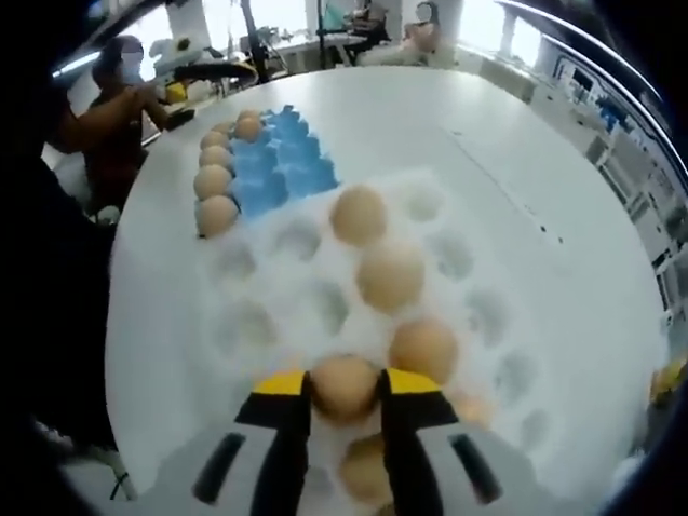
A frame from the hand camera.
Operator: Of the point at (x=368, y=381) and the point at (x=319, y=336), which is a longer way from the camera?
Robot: the point at (x=319, y=336)
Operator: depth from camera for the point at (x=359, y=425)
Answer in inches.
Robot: 4.0 inches
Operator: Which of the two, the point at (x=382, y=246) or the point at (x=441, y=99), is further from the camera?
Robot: the point at (x=441, y=99)
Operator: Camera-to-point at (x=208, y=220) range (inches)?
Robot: 6.4 inches
